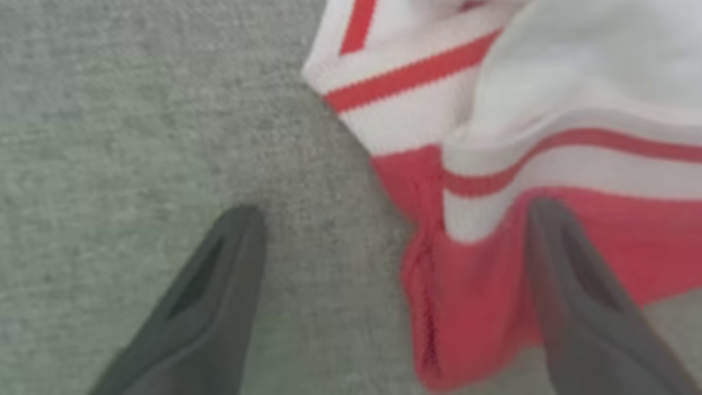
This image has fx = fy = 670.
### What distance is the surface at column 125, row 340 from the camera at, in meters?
The distance between the lens and the surface at column 125, row 340 is 0.10 m.

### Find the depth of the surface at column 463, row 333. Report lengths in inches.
The surface at column 463, row 333 sits 4 in from the camera.

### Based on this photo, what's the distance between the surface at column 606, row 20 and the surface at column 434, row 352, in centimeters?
Measured in 3D, the distance from the surface at column 606, row 20 to the surface at column 434, row 352 is 6 cm.

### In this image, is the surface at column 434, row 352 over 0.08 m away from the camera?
Yes

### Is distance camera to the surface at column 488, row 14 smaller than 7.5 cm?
No

